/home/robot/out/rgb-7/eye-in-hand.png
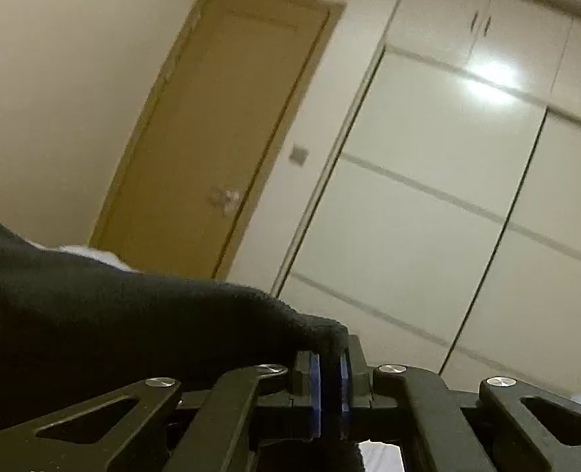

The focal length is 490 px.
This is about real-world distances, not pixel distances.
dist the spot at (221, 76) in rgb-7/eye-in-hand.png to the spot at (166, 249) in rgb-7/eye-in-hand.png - 95 cm
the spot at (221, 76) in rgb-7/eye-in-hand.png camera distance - 253 cm
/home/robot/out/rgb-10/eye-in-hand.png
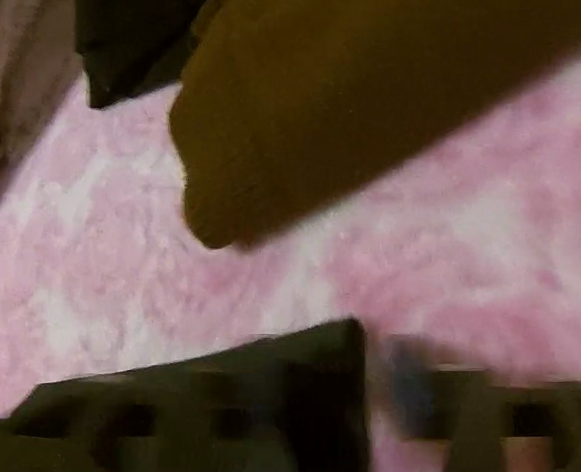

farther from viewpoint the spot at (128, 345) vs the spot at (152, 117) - the spot at (152, 117)
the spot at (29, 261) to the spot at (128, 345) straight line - 21 cm
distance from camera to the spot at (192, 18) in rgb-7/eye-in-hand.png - 260 cm
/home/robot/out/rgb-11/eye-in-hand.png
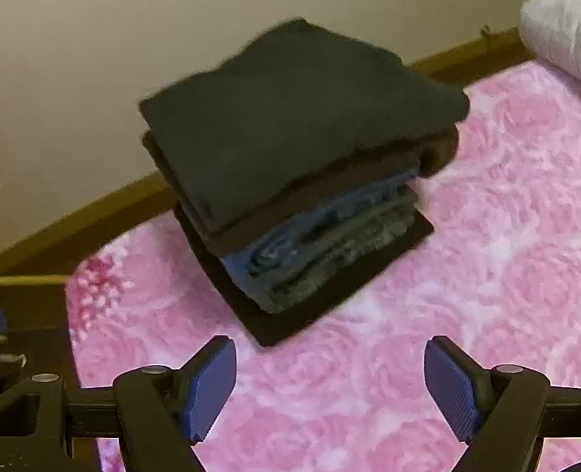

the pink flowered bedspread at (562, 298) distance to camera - 53 cm
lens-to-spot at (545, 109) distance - 74 cm
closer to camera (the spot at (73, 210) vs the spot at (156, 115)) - the spot at (156, 115)
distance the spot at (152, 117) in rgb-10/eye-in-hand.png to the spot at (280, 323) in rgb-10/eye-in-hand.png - 22 cm
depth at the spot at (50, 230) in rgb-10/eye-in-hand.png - 42 cm
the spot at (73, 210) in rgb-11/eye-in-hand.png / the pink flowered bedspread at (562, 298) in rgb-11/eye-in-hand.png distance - 140 cm
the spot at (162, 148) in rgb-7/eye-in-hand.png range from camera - 258 cm
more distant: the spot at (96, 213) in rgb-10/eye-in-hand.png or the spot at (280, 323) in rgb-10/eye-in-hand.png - the spot at (96, 213) in rgb-10/eye-in-hand.png
